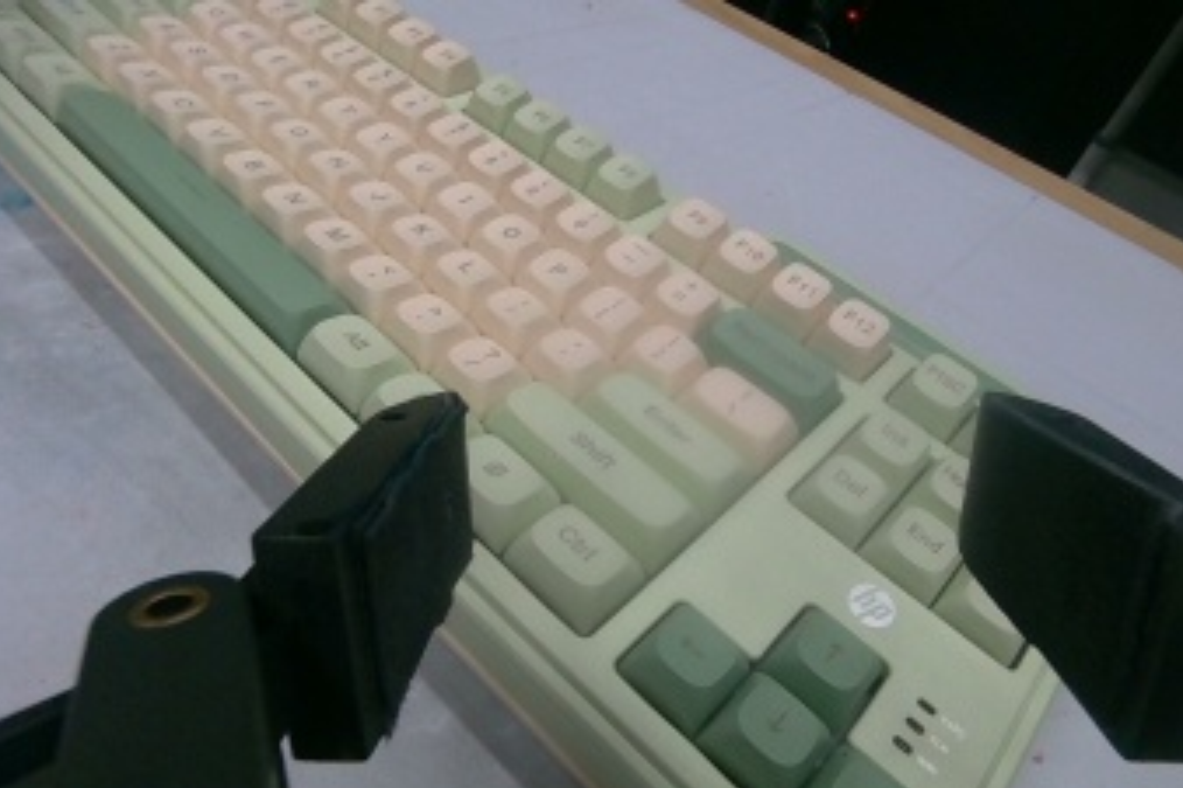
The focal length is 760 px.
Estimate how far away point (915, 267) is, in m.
0.312
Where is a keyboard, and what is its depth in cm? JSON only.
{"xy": [386, 236], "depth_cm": 20.0}
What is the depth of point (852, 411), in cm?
19.4
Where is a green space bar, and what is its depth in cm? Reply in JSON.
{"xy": [267, 281], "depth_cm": 17.7}
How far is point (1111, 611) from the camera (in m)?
0.076
